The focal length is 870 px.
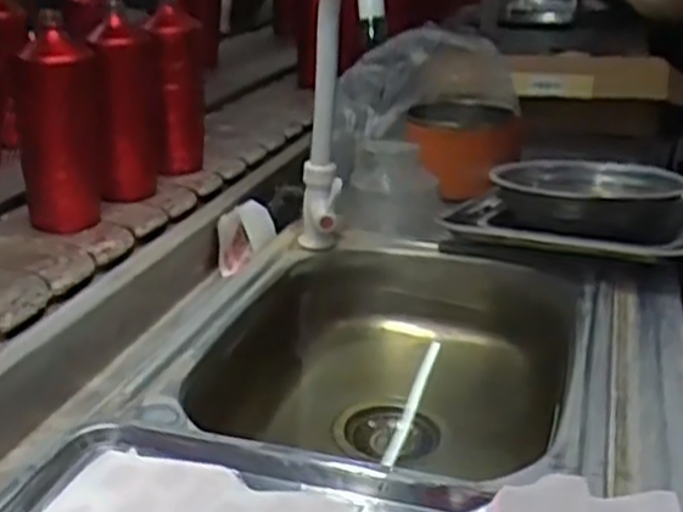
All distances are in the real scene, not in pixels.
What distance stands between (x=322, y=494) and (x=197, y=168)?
0.650m

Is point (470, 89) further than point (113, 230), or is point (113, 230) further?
point (470, 89)

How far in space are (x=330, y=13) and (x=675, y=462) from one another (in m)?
0.479

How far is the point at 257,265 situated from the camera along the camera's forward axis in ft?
3.130

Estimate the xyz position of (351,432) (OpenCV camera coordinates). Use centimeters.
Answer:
(0.9, 15.4, 75.4)

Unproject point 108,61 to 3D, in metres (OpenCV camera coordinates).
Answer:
(-0.245, -0.205, 0.921)

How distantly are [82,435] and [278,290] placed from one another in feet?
1.226

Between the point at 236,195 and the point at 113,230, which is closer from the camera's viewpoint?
the point at 113,230

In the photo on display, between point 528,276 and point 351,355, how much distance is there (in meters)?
0.210

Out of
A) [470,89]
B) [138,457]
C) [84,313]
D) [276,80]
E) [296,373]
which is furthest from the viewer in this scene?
[276,80]

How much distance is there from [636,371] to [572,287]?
20.2 centimetres

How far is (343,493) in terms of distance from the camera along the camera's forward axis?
0.536m

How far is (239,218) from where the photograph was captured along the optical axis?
933 mm

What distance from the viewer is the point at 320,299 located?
37.32 inches

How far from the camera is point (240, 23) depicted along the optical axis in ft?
7.398

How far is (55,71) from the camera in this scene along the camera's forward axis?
33.07 inches

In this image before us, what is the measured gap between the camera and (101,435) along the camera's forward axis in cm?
56.8

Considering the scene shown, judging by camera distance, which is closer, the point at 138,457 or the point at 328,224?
the point at 138,457

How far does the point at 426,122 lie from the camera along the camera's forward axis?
1.095 metres

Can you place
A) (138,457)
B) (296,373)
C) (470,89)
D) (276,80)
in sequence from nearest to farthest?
(138,457)
(296,373)
(470,89)
(276,80)

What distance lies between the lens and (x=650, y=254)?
85.6 cm

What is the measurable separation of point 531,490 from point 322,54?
47.6cm

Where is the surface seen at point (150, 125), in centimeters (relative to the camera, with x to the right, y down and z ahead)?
(-22.4, -15.2, 102.2)
